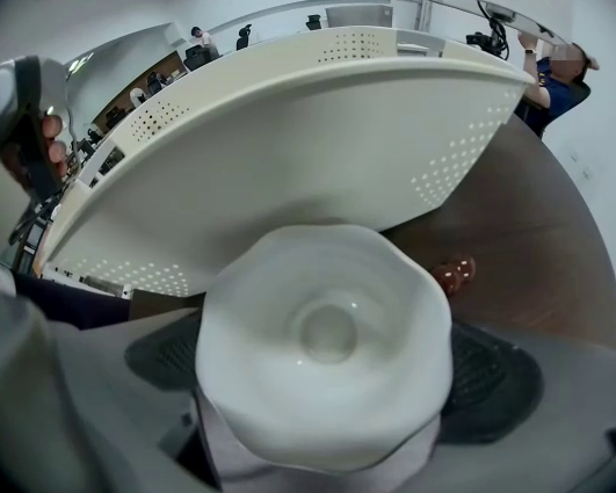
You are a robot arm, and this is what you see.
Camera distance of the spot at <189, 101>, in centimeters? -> About 17 cm
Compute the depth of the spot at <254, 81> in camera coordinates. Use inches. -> About 7 in
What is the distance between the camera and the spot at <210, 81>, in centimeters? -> About 16 cm
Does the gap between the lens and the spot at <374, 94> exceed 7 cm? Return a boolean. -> False
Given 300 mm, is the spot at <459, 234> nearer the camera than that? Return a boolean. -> True
